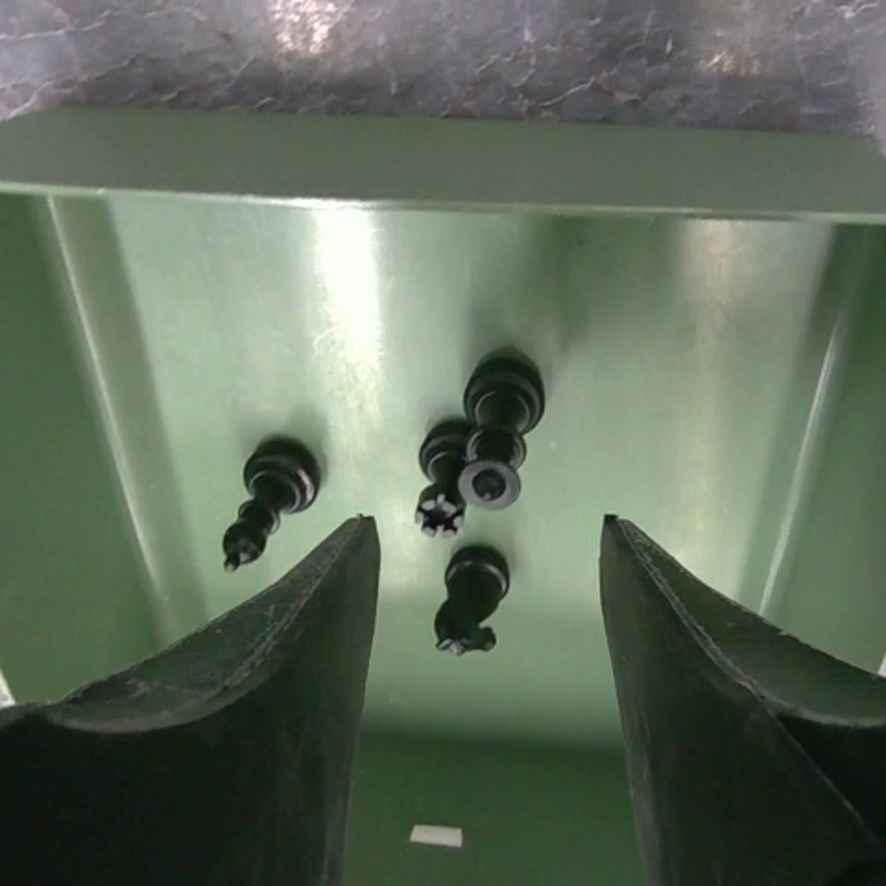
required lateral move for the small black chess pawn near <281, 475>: Left
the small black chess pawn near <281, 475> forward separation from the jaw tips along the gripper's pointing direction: 4 centimetres
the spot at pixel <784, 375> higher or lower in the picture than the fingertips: Higher
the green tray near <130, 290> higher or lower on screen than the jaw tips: Higher
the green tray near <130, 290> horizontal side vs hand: Left
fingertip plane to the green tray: 6 centimetres
